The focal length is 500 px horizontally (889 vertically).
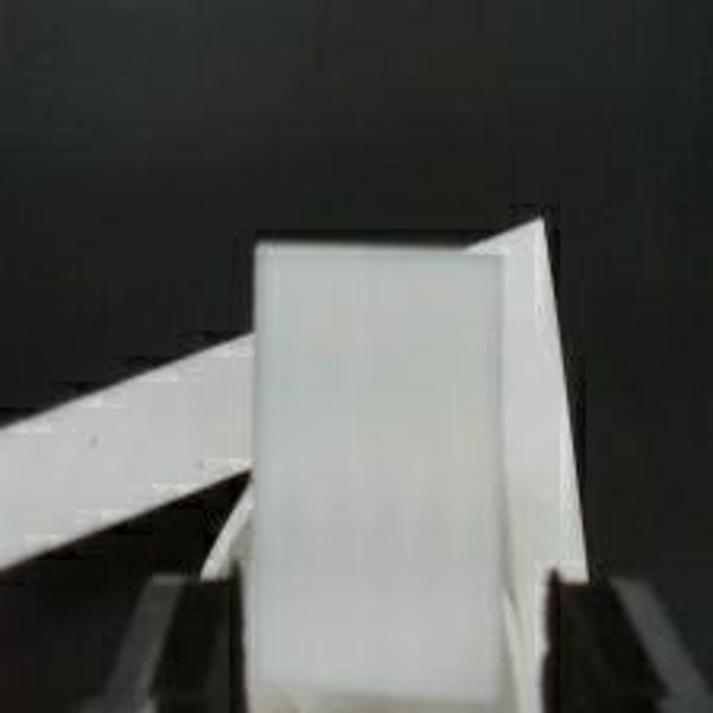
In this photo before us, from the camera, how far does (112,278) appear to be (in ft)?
0.534

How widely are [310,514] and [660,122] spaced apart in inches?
6.33

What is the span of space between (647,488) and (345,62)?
132 mm

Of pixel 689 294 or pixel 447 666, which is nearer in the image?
pixel 447 666

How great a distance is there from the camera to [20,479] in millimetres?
133

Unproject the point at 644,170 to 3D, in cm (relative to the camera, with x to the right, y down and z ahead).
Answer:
(9.7, -3.5, 17.3)

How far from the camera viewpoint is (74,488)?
0.134 meters

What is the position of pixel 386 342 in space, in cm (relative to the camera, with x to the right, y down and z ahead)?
(0.4, -0.1, 7.0)

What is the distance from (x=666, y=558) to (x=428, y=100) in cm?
12.2

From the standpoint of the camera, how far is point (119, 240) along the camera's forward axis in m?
0.163

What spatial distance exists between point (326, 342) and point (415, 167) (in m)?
0.107

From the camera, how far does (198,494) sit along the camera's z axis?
0.164 m

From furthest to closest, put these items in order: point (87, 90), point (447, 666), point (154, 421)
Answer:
point (87, 90), point (154, 421), point (447, 666)

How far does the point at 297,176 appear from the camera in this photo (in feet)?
0.544

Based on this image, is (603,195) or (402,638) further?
(603,195)

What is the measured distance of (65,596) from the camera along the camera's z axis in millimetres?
162

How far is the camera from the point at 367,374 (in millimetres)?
70

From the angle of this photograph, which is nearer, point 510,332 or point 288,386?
point 288,386

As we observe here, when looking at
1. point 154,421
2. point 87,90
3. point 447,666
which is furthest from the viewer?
point 87,90

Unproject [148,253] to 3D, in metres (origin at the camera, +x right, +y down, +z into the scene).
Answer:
(-0.069, -0.018, 0.163)

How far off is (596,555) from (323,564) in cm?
13.8

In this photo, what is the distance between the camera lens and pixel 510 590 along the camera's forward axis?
143mm
